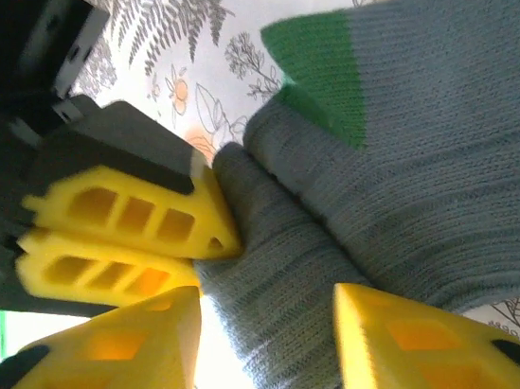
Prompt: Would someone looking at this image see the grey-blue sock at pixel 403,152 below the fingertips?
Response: No.

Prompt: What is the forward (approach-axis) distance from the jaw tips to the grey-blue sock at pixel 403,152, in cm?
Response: Still 1.2 centimeters.

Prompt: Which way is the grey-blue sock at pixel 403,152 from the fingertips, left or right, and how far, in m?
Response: Best guess: 0.033 meters to the right.

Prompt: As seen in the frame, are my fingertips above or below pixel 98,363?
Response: The fingertips appear above pixel 98,363 in the frame.

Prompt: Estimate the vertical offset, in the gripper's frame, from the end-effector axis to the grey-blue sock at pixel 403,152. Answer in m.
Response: It's 0.036 meters up.

